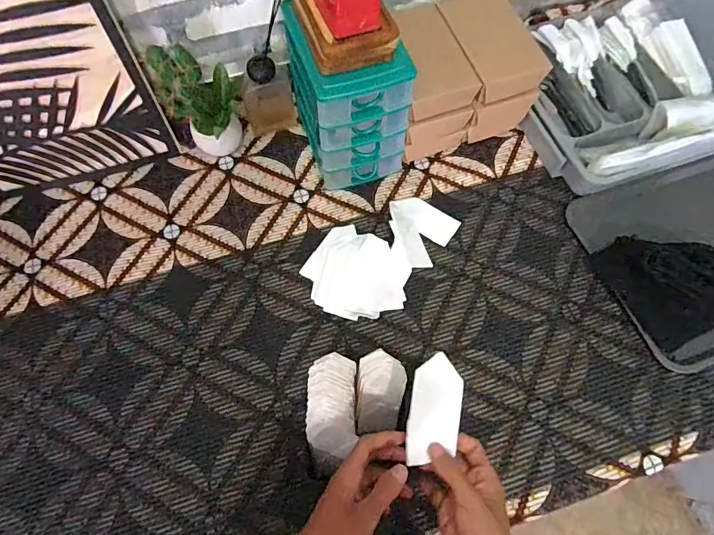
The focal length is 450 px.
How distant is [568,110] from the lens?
2.562 ft

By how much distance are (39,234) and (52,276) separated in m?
0.090

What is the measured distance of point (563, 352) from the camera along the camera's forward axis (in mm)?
626

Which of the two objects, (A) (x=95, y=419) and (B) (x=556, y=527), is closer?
(A) (x=95, y=419)

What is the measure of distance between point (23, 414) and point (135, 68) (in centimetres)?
50.2

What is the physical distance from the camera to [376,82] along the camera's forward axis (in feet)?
1.892

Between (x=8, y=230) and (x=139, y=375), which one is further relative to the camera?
(x=8, y=230)

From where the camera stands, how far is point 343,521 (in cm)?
38.1

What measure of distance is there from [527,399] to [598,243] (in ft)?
0.843

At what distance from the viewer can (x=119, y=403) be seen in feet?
1.989

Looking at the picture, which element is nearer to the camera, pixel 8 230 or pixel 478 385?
pixel 478 385

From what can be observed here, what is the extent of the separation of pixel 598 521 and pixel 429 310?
44.01 inches

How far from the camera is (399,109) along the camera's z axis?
62.7 centimetres

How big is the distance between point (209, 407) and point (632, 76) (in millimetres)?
907

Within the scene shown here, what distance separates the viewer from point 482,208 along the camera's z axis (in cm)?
72.7

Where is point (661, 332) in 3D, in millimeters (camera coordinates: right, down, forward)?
(417, 90, 623)

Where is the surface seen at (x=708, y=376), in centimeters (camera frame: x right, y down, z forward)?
(46.5, 14.4, 60.2)

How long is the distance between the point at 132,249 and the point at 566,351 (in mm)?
665

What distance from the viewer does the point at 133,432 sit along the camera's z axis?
59.2cm

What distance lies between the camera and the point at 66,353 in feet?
2.078

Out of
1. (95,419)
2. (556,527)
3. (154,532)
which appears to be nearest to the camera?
(154,532)

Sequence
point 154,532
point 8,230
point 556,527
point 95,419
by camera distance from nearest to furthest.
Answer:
1. point 154,532
2. point 95,419
3. point 8,230
4. point 556,527

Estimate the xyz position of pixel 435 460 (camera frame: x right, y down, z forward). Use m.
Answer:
(0.076, 0.187, 0.438)
